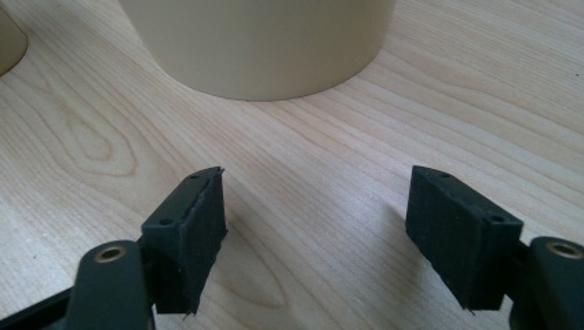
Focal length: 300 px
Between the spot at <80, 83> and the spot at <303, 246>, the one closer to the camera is the spot at <303, 246>.
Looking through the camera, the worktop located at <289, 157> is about 4.7 inches away.
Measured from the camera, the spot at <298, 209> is 4.3 inches away.
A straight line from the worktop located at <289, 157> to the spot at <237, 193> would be 1.0 inches long.
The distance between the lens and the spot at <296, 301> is 3.7 inches.
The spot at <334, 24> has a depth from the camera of 4.4 inches.
